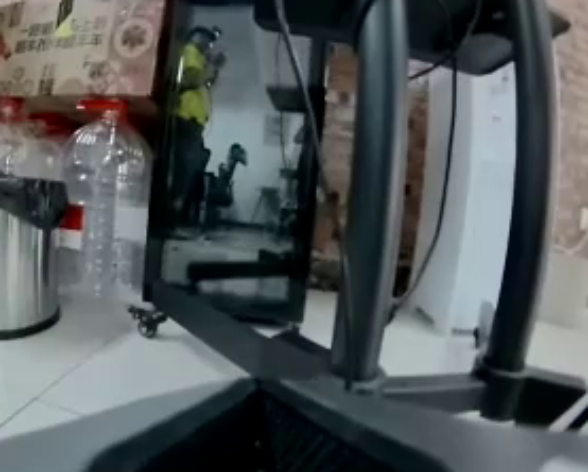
* **the surface at (107,160) z-depth:** 60.6 cm.
* **nearest to cam (the surface at (512,103)|the surface at (374,66)):** The surface at (374,66).
* **shallower of the surface at (417,243) and the surface at (105,30):** The surface at (105,30).
* **lens-to-surface at (156,28) distance:** 59.8 cm.
* **camera range to the surface at (94,109):** 59.9 cm.
